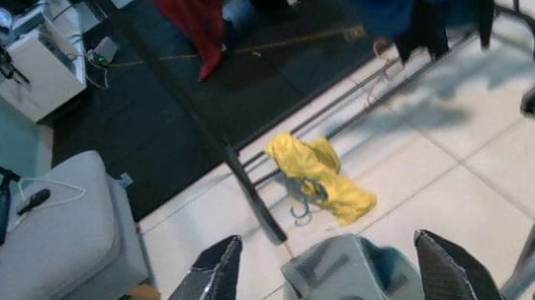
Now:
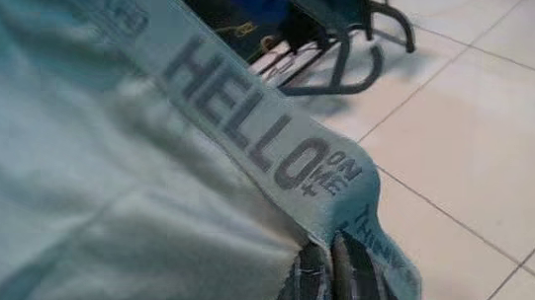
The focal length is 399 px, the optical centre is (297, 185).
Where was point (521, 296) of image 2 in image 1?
out of view
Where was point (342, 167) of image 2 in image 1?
moved
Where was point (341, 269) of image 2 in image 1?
on the gripper
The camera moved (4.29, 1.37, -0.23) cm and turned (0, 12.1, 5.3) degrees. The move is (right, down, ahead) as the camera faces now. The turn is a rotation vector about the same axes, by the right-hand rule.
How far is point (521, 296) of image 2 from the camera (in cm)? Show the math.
Same point in image 1: out of view, so can't triangulate
Depth by eye ≈ 78.4 cm
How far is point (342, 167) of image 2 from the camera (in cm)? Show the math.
Same point in image 1: it moved, so can't triangulate
Depth by eye ≈ 11.2 cm
